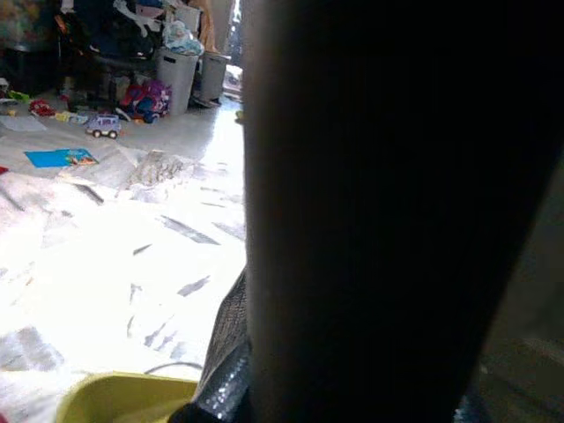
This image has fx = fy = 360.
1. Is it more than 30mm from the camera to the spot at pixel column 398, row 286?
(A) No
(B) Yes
B
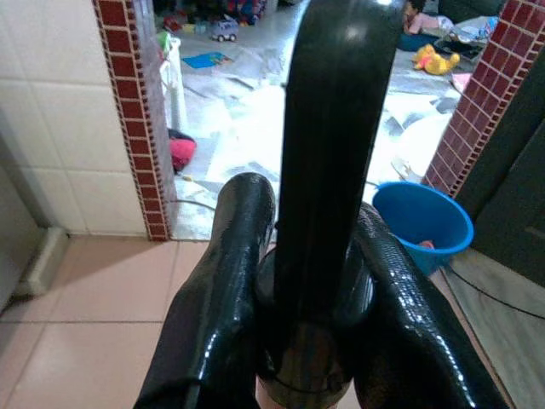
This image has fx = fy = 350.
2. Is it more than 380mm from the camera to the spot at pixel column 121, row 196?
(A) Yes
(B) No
A
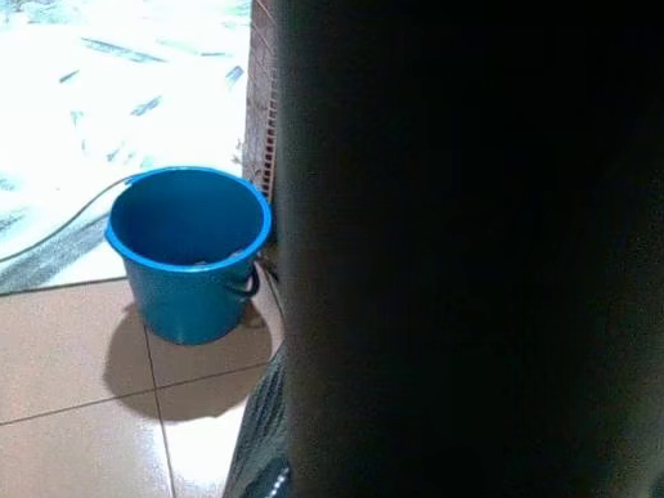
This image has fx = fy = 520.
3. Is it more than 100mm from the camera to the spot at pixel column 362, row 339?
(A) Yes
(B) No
B
